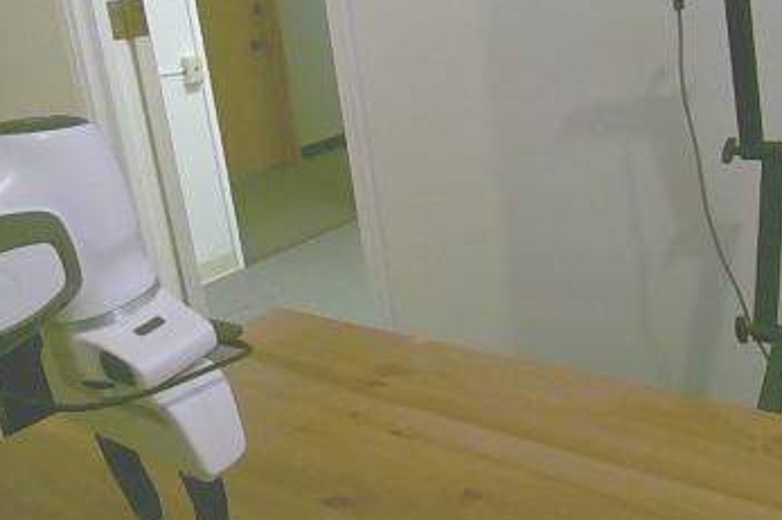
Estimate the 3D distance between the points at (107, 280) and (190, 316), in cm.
6.1
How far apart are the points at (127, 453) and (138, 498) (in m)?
0.04
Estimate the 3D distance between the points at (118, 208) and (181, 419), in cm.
14.8
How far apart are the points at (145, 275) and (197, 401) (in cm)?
9.7
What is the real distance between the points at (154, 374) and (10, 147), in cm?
17.1
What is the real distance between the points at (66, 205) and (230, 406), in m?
0.17
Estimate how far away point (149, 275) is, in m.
0.62
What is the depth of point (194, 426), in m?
0.58
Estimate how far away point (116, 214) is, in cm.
58.9
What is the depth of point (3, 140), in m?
0.55
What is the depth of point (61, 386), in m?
0.70
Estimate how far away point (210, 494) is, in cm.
65.0
